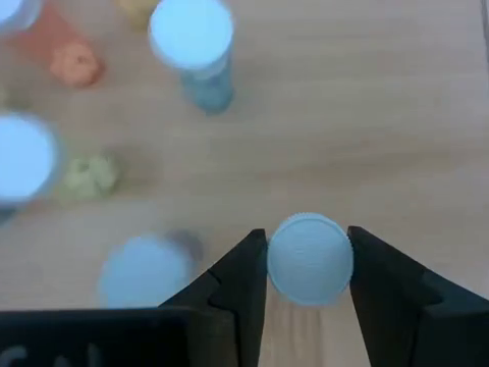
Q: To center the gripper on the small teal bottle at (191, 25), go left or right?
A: left
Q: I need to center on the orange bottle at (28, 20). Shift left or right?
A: left
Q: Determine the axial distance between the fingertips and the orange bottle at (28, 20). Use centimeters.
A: 2 cm
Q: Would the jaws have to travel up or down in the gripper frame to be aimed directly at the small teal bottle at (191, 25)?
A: up
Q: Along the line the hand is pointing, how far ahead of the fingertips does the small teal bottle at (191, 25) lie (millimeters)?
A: 17 mm
